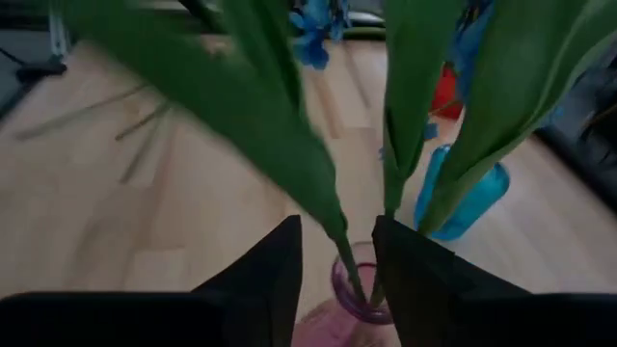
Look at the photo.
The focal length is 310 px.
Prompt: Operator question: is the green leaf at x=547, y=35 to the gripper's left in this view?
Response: No.

